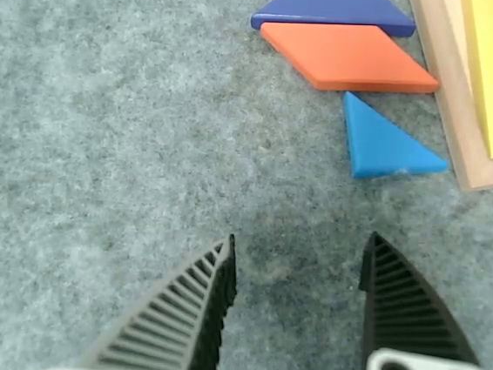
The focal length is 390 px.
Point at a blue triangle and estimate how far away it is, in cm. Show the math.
Location: (379, 143)
Edges: (361, 178), (398, 127)
Apparent span = √((398 − 361)² + (178 − 127)²) = 63 px
Real span ≈ 2.3 cm
Depth = focal length × real span / apparent span = 390 × 2.3 / 63 = 14.2 cm
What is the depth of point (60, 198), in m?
0.155
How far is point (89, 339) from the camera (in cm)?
14.3
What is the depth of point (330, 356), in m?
0.139
